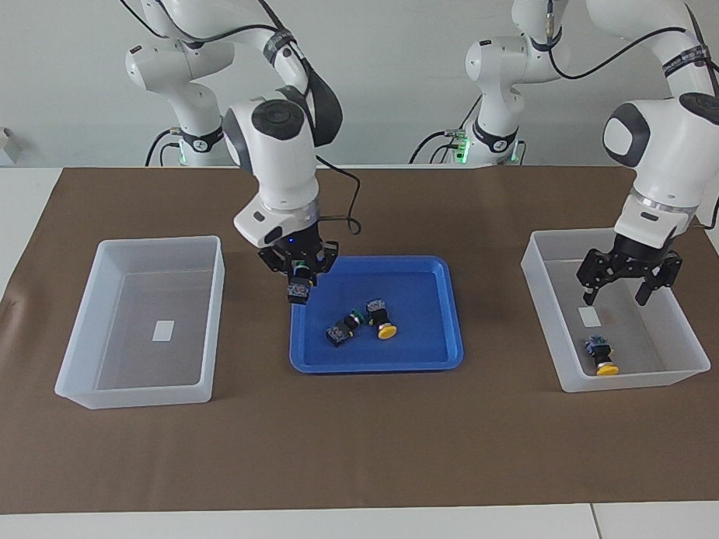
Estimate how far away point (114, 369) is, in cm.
90.9
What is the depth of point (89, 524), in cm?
76.3
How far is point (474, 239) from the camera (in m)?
1.117
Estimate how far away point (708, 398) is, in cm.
90.8
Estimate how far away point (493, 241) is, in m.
1.116
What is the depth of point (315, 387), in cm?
90.0
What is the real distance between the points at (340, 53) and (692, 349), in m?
1.361
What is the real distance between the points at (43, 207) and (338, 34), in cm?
104.4
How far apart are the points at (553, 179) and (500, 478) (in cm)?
76.3
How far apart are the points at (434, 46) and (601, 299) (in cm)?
107.0
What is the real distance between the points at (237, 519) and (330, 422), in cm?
21.3
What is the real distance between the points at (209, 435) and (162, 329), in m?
0.244
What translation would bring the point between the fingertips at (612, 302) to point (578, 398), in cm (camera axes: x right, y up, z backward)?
-1.7, -18.9, -8.8
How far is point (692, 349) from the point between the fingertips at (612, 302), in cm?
21.4
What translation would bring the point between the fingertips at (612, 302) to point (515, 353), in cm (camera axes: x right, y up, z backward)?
-11.8, -11.5, -14.0
